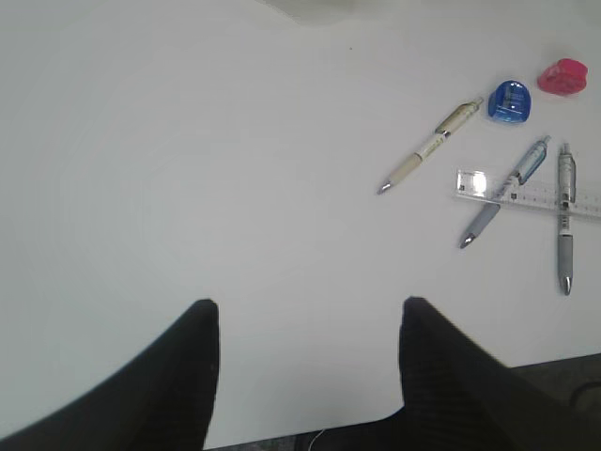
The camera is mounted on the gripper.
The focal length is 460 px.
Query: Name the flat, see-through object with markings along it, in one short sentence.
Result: It is a clear ruler.
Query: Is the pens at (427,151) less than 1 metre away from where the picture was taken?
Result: Yes.
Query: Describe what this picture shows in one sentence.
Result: A white tabletop holds three pens, a clear ruler and two small items, one blue and one pinkish-red, with two dark gripper fingers at the bottom edge.
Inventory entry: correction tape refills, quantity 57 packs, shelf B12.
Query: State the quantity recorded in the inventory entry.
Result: 57 packs
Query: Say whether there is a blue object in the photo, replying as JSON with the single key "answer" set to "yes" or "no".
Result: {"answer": "yes"}
